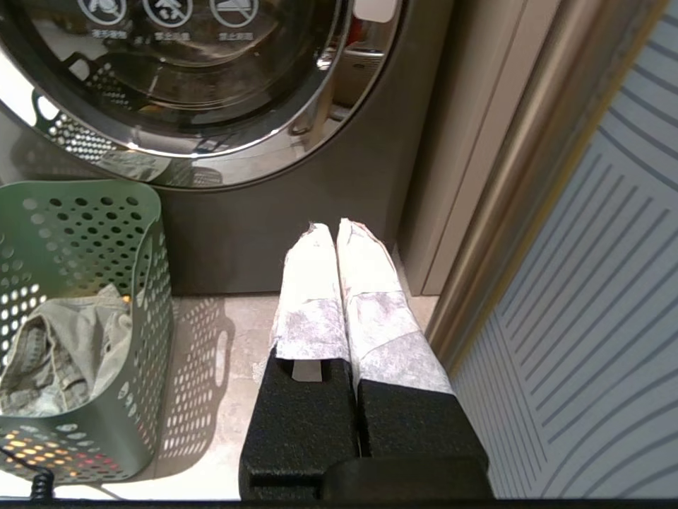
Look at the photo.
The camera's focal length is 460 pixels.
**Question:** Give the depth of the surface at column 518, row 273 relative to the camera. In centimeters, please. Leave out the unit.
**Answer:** 36.0

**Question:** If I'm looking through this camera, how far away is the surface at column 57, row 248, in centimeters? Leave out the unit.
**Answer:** 70.1

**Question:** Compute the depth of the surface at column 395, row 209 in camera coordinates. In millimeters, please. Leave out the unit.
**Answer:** 765

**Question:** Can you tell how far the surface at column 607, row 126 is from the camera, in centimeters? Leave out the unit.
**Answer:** 28.1

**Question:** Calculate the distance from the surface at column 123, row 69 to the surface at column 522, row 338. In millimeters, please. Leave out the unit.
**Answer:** 522

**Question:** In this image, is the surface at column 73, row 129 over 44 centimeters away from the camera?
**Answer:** Yes.

